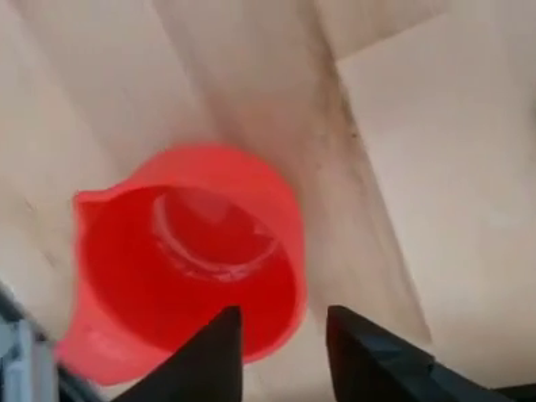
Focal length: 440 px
The red cup at (187,265) sits 0.082 metres from the gripper's fingertips.
